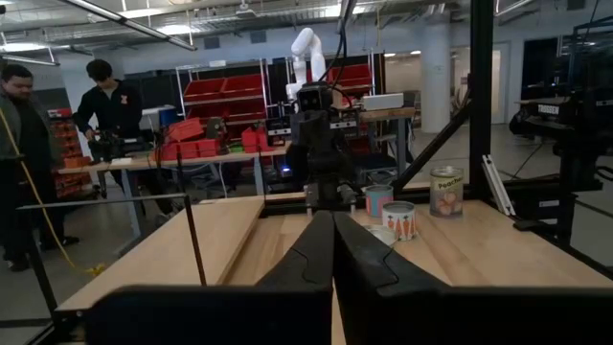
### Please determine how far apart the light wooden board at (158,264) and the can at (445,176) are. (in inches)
22.2 inches

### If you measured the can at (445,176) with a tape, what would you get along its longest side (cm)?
11.0 centimeters

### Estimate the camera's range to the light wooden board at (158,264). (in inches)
19.2 inches

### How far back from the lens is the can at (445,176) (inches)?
25.5 inches

